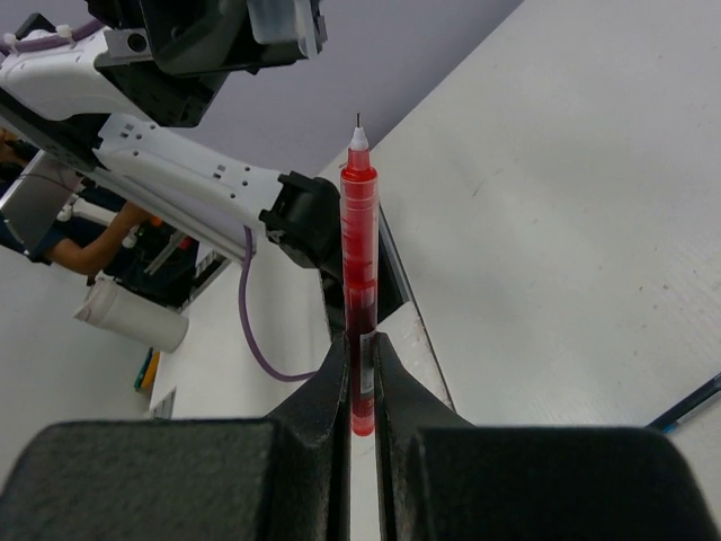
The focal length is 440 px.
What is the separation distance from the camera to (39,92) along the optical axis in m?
0.373

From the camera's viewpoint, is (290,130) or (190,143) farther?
(290,130)

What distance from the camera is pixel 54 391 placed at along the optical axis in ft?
7.414

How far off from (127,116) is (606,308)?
0.485m

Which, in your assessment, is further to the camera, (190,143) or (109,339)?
(109,339)

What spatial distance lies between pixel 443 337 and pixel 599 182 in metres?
0.199

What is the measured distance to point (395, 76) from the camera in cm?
70.1

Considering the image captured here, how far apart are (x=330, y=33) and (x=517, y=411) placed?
0.577m

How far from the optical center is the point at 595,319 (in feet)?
1.098

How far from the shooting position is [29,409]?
83.84 inches

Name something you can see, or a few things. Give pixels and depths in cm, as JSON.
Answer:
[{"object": "red pen", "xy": [358, 259], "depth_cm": 12.0}, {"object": "blue pen", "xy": [687, 408], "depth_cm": 26.3}]

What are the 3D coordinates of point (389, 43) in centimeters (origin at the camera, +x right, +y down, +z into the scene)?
(3.0, -35.4, 66.6)

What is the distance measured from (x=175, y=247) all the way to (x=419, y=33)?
1157 millimetres

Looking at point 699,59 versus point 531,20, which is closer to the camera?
point 699,59

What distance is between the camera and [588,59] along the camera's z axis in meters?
0.472

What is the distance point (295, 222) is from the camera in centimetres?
46.4

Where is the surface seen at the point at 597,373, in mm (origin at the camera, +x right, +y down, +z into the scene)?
(163, 69, 315)

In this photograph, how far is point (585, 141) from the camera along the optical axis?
422mm
